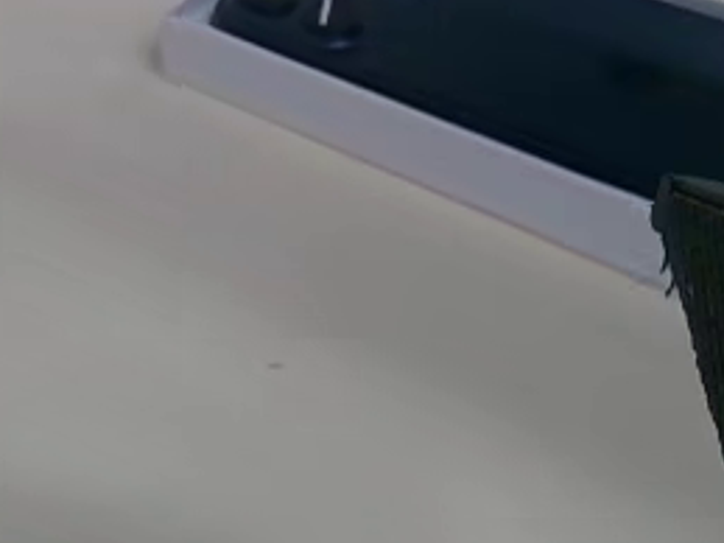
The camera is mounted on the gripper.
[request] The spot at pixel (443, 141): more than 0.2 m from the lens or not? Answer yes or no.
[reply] yes
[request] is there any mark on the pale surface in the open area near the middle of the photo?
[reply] yes, there's a small dark speck on the otherwise plain surface.
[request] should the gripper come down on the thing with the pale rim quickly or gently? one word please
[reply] gently
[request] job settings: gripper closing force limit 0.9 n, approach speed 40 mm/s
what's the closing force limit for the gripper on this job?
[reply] the closing force limit is 0.9 n.
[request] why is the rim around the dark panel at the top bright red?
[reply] it isn't red, it's whitish
